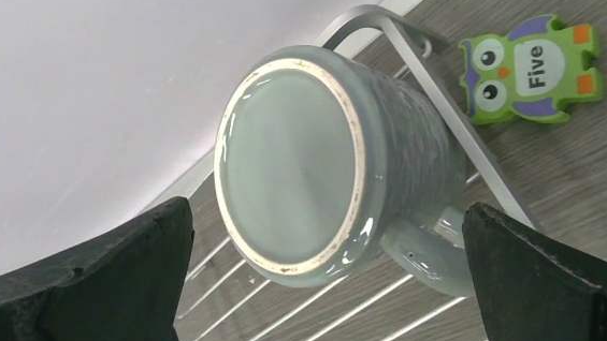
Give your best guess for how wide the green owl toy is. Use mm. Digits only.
65
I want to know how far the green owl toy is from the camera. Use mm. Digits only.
239
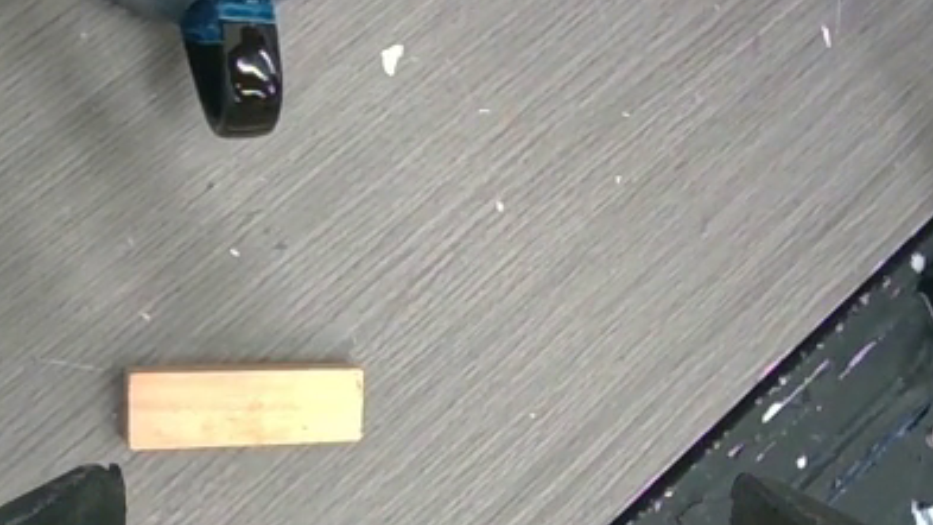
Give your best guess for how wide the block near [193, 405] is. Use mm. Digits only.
24
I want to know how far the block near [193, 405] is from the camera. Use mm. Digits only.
319
